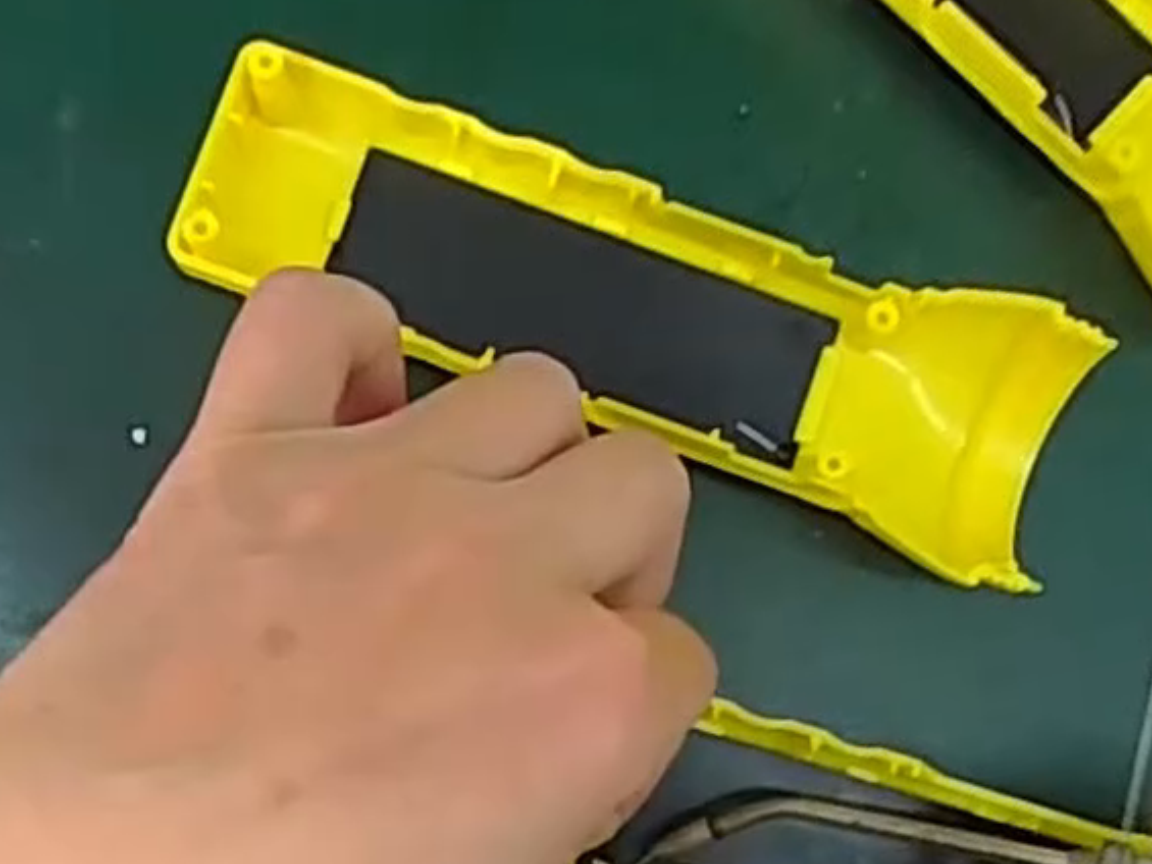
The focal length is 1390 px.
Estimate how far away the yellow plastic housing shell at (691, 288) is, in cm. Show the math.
Opposite edges: (187, 171), (1042, 454)
Real size ~ 16.4 cm
Size in pixels = sqrt((1042 - 187)**2 + (454 - 171)**2) = 901 px
Depth = focal length * real size / size in pixels = 1390 * 16.4 / 901 = 25.3 cm
